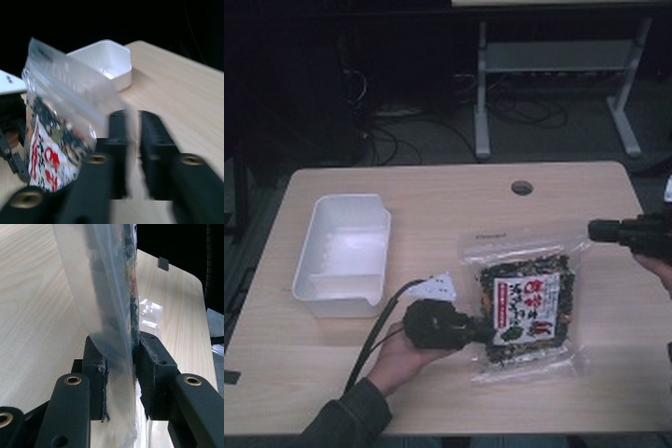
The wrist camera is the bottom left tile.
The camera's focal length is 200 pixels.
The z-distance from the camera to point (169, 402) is 7.3 centimeters.
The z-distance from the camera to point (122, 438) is 13.5 centimeters.
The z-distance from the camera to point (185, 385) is 6.6 centimeters.
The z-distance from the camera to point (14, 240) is 27.0 centimeters.
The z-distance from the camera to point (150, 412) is 7.9 centimeters.
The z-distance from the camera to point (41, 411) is 6.5 centimeters.
